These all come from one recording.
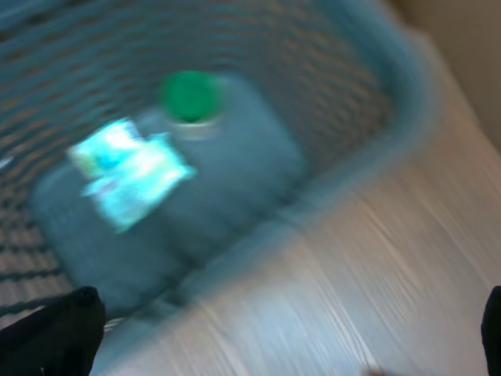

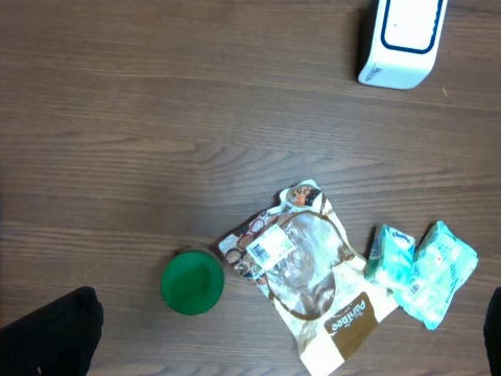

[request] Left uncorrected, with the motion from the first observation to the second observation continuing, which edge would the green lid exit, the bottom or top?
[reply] bottom
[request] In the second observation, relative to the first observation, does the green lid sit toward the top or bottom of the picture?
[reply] bottom
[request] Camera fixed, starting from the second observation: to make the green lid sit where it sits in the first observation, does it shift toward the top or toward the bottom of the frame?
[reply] toward the top
